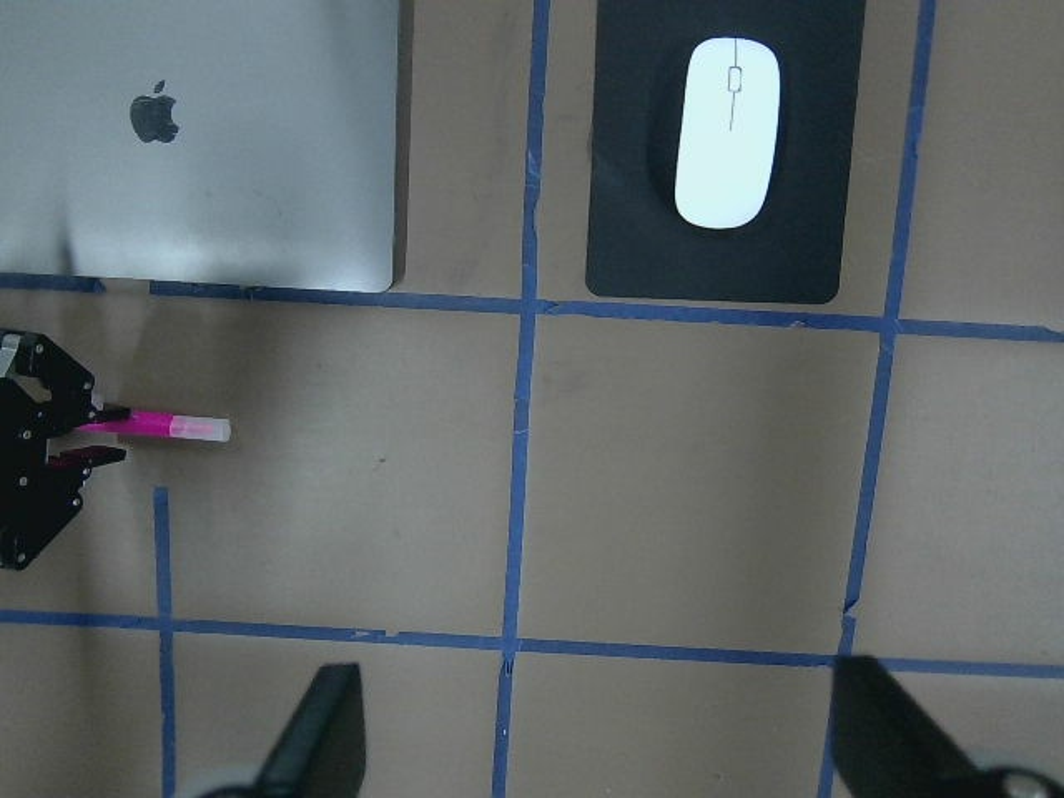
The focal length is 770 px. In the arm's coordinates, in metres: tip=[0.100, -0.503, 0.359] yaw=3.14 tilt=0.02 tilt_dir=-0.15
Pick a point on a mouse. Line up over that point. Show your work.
Mouse: pixel (729, 125)
Going straight down, the gripper lands at: (563, 425)
Gap right in the image ~ 0.104 m
Gap up in the image ~ 0.186 m
Image right, in the arm's axes = (cos(yaw), sin(yaw)) = (cos(3.14), sin(3.14)) = (-1.000, 0.002)
Image up, in the arm's axes = (-sin(yaw), cos(yaw)) = (-0.002, -1.000)
Move = gap right * image right + gap up * image up = 0.104 * (-1.000, 0.002) + 0.186 * (-0.002, -1.000) = (-0.104, -0.186) m
New position = tip + move = (0.100, -0.503) + (-0.104, -0.186) = (-0.004, -0.689) m
Length of the move = sqrt((-0.104)**2 + (-0.186)**2) = 0.213 m
Lined up before the move (within 0.02 m)? 0.213 >= 0.02, so no
